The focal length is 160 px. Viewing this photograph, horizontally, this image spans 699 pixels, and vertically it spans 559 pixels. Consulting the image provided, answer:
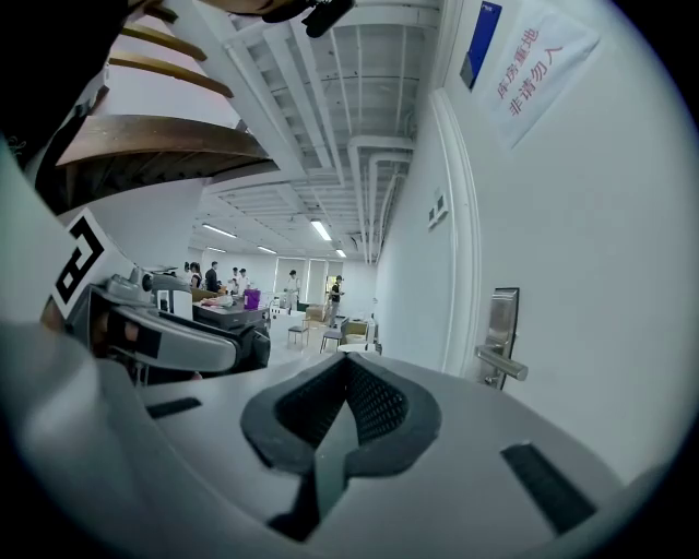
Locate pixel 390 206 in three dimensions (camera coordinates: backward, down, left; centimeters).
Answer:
(-235.8, -102.1, -64.9)

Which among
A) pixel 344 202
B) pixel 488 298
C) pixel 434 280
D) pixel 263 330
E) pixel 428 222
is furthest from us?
pixel 344 202

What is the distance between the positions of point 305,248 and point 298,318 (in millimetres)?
1897

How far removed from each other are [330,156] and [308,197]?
139.8 cm

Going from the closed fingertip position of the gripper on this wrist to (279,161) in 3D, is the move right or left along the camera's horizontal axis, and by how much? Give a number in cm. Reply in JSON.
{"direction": "left", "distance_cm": 71.4}

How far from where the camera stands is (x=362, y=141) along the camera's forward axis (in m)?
1.062

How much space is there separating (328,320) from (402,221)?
136.30 inches

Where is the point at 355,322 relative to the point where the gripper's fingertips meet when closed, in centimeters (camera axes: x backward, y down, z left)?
(-328.1, 96.7, -17.3)

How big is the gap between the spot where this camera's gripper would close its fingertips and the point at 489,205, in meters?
0.470

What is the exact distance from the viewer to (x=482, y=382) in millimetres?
268

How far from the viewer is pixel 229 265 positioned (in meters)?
4.275

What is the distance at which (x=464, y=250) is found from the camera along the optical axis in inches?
16.35

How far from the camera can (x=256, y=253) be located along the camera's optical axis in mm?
4445

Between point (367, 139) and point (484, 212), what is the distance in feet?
3.729

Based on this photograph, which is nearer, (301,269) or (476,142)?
(476,142)

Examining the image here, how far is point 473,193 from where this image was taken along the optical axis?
0.380 meters

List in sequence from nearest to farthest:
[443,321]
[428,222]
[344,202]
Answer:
[443,321], [428,222], [344,202]

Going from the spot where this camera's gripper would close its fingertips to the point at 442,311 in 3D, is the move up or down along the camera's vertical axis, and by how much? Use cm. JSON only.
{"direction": "down", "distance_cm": 8.6}

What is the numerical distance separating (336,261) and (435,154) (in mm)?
3973

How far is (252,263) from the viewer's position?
4.384 meters

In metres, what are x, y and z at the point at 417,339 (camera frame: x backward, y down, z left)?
(-0.814, 0.348, -0.376)

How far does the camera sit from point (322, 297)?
4426mm

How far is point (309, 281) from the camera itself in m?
4.528

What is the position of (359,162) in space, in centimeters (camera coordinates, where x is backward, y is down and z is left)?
(-135.4, -103.6, -11.4)

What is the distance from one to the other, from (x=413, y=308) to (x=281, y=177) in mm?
2003

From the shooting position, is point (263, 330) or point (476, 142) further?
point (263, 330)

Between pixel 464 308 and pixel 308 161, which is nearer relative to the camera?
pixel 464 308
